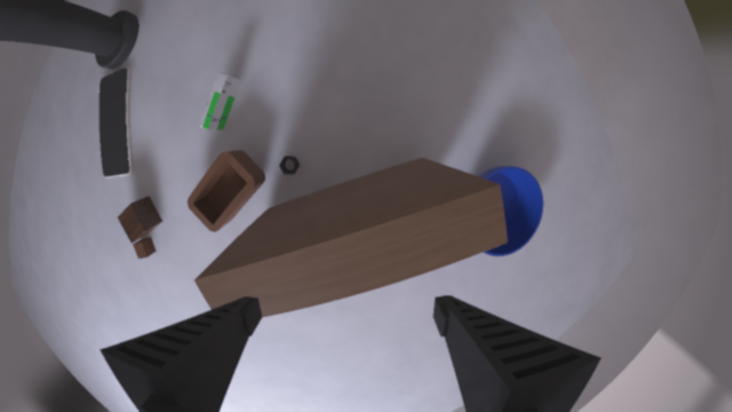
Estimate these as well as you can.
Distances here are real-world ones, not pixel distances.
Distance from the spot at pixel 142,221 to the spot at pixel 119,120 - 0.150 m
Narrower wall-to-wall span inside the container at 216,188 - 0.035 m
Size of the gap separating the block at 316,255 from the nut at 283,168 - 0.027 m
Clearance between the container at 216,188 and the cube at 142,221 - 0.082 m
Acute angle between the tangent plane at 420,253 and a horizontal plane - 0 deg
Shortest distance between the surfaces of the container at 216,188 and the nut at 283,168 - 0.022 m
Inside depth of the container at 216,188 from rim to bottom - 0.029 m
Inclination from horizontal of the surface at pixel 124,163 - 2 deg
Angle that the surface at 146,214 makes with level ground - 90 deg
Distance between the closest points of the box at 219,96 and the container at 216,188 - 0.029 m
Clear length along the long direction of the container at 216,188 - 0.067 m
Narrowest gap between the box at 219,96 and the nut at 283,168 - 0.082 m
